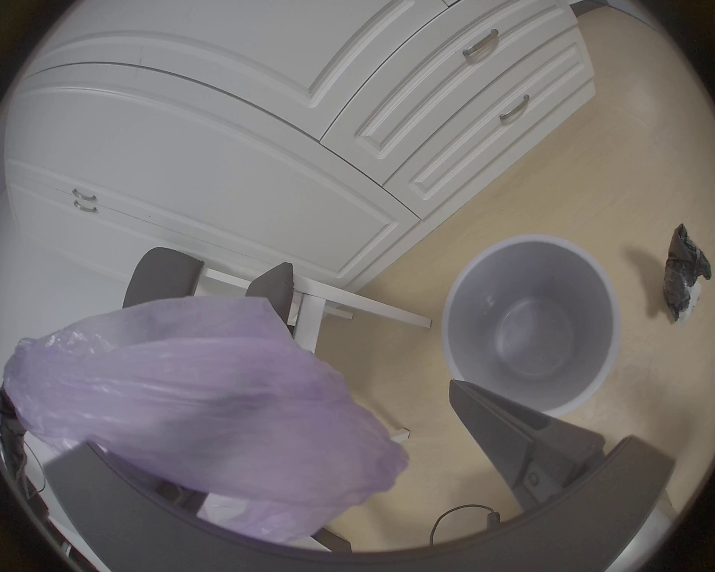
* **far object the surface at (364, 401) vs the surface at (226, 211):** the surface at (364, 401)
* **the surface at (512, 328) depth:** 36.6 cm
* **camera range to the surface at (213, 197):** 39.1 cm
